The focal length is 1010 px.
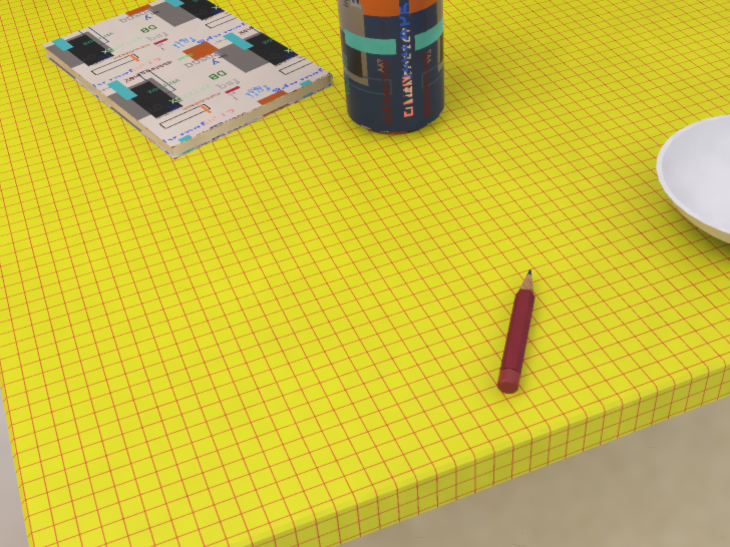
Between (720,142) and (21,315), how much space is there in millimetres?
430

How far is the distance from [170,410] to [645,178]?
32.4cm

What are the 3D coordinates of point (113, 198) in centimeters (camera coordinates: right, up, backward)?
(-16.1, 4.8, -65.2)

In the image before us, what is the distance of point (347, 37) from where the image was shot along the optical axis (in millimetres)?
649

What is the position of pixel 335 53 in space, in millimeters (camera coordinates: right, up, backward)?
(-23, 168, -776)

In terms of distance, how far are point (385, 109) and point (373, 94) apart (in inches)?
0.51

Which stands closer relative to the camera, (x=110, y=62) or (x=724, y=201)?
(x=724, y=201)

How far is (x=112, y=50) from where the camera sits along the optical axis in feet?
2.56

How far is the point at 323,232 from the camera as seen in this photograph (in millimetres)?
612

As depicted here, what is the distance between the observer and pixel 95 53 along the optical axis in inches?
30.66

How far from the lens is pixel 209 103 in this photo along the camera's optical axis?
713 mm

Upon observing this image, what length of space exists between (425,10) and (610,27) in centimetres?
21.5

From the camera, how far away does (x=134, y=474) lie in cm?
48.2

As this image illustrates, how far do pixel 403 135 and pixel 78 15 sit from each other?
33.7cm

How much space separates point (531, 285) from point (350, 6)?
0.699ft

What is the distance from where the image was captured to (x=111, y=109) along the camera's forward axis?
73.4 centimetres

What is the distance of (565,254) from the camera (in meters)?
0.58

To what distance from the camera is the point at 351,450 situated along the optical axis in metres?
0.48

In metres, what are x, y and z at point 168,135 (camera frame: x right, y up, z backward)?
(-0.132, 0.093, -0.685)
